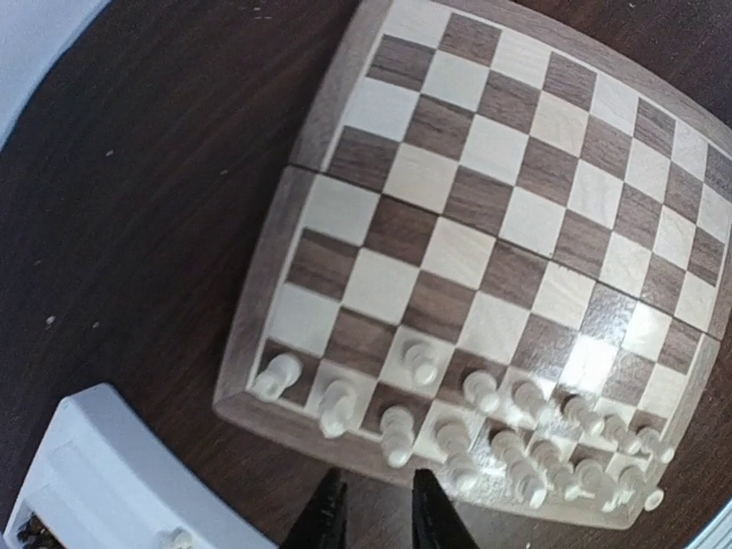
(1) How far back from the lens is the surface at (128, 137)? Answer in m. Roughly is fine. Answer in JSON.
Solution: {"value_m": 0.22}
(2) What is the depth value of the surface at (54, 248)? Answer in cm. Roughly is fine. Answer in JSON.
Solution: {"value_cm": 23}
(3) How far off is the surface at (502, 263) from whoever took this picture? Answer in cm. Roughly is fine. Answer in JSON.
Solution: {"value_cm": 19}
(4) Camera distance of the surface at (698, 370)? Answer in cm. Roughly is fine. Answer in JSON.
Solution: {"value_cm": 18}
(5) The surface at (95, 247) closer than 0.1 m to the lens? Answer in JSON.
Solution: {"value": false}
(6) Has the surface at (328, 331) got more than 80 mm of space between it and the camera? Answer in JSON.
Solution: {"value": true}
